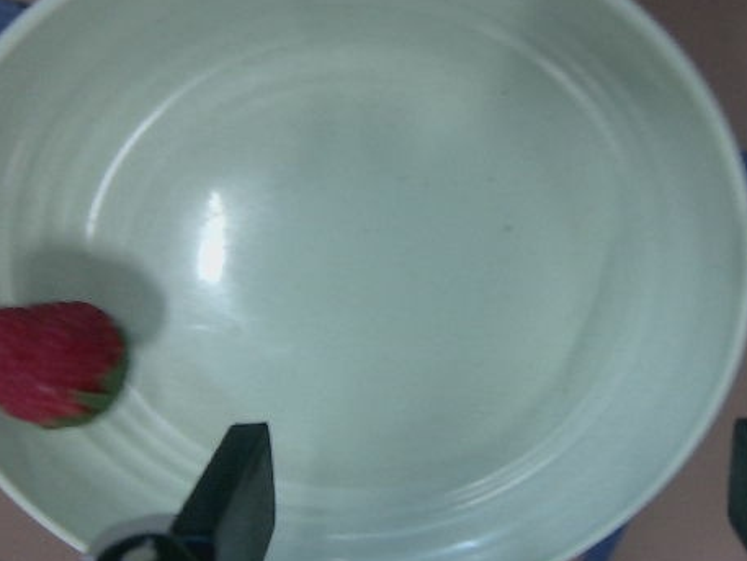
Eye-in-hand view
Tell the distance of the fingers tips to the strawberry located at (51, 360).
=> about 11.1 centimetres
What is the depth value of the plate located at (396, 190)?
=> about 19.0 centimetres
How far is the plate displaced sideways from the gripper fingers?
=> 2.4 centimetres left
